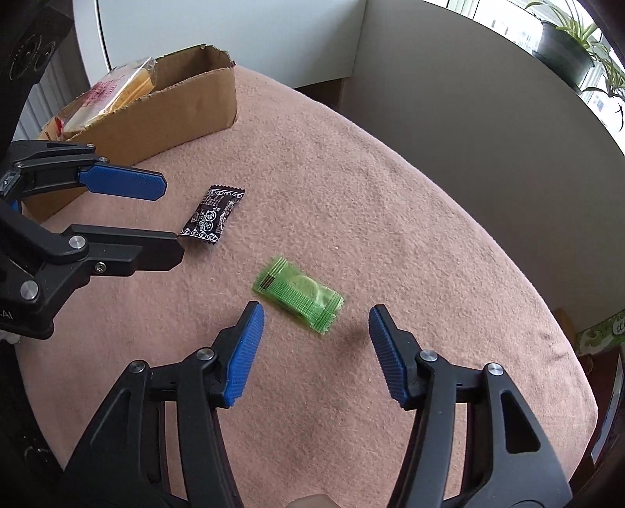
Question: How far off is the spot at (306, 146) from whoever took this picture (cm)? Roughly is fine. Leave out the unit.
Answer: 19

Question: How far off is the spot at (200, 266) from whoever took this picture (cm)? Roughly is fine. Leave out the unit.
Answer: 13

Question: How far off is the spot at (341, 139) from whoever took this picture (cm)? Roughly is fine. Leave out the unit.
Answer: 20

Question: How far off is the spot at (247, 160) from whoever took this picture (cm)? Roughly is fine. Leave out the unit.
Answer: 18

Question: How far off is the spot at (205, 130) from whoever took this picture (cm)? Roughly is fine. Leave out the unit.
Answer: 19

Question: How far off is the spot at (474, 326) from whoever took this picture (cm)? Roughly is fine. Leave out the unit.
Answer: 13

